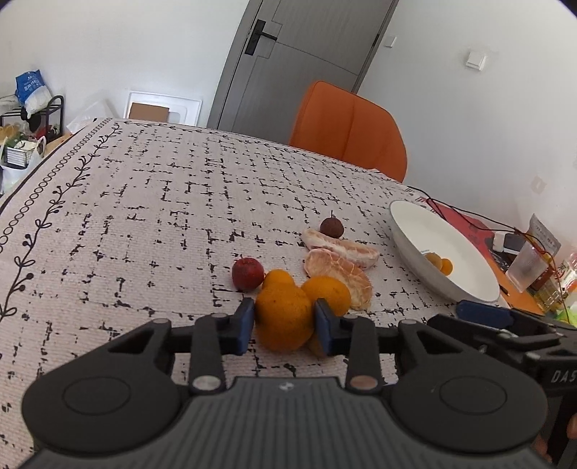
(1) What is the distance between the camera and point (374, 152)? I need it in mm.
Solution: 873 mm, roughly.
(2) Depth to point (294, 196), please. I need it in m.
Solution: Point (294, 196) sits about 0.338 m away.
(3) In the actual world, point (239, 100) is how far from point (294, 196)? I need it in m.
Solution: Approximately 1.431 m.
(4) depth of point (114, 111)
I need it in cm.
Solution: 126.3 cm or so.
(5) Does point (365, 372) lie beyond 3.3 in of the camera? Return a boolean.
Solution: false
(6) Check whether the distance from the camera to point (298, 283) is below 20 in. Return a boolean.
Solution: true
